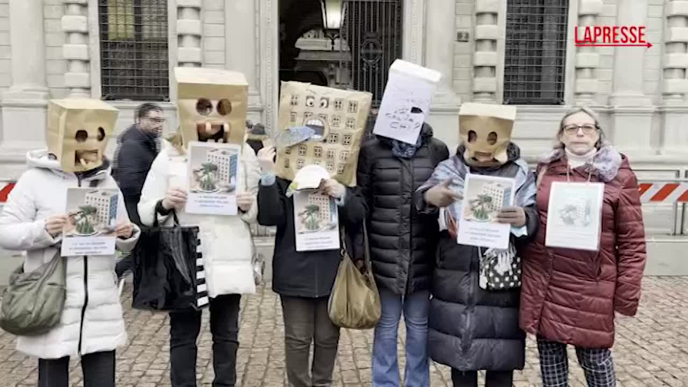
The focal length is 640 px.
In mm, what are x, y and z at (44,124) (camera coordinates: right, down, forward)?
(-5011, -1155, 10750)

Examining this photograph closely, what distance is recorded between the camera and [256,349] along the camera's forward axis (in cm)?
569

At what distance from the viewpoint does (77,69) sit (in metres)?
10.8

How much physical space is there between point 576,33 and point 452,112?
8.92ft

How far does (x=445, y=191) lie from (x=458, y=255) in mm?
393

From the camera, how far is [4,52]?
10648 mm

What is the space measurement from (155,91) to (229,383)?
797 centimetres

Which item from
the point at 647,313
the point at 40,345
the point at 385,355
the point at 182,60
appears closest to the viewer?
the point at 40,345

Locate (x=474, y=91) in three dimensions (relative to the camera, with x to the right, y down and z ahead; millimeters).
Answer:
(2299, -1796, 11336)

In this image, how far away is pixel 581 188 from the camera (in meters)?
3.41

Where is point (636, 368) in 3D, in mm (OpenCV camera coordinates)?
(2411, 1448, 5305)

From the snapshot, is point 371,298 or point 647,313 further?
point 647,313

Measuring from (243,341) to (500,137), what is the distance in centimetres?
343

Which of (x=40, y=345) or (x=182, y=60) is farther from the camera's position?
(x=182, y=60)

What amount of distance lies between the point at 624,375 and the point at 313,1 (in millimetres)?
13608

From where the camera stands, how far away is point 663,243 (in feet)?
27.8

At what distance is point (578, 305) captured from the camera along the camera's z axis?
344 cm

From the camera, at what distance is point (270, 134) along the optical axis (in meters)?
10.6

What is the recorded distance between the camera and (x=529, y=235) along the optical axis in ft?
11.4

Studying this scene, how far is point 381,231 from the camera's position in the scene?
384 centimetres

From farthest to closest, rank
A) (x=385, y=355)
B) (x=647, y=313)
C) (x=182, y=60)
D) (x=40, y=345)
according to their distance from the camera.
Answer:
(x=182, y=60) → (x=647, y=313) → (x=385, y=355) → (x=40, y=345)

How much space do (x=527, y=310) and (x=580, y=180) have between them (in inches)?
30.1

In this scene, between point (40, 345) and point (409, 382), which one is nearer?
point (40, 345)
